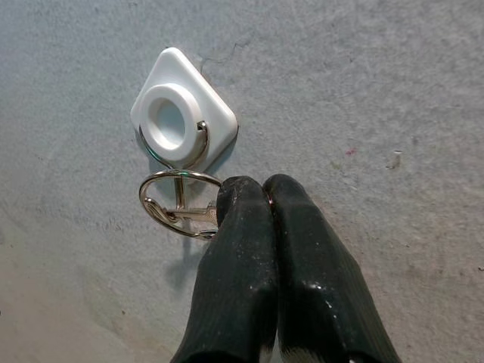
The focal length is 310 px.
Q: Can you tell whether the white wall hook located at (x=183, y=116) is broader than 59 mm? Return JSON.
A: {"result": false}
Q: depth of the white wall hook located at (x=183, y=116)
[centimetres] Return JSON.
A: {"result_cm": 11.4}
